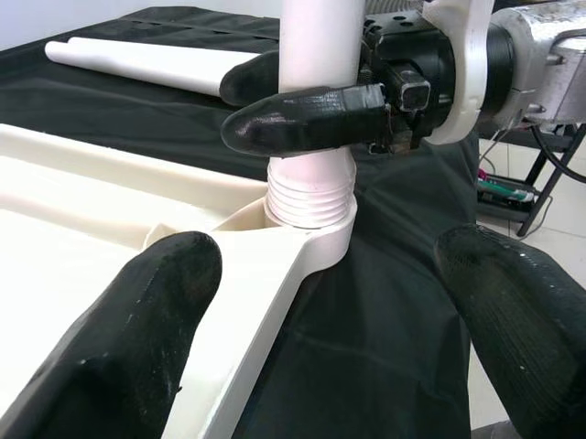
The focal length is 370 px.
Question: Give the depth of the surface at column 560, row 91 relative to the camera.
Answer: The distance between the camera and the surface at column 560, row 91 comes out to 16.7 centimeters.

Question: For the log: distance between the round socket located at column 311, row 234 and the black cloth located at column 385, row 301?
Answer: The black cloth located at column 385, row 301 lies at a distance from the round socket located at column 311, row 234 of about 5.6 centimeters.

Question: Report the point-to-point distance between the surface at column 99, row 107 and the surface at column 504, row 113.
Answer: The 3D distance between the surface at column 99, row 107 and the surface at column 504, row 113 comes to 39.4 centimeters.

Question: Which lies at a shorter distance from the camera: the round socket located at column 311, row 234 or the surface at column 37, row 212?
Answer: Between the surface at column 37, row 212 and the round socket located at column 311, row 234, the nearer to the camera turns out to be the round socket located at column 311, row 234.

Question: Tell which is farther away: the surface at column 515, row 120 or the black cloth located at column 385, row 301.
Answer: For the surface at column 515, row 120 versus the black cloth located at column 385, row 301, the deeper object is the black cloth located at column 385, row 301.

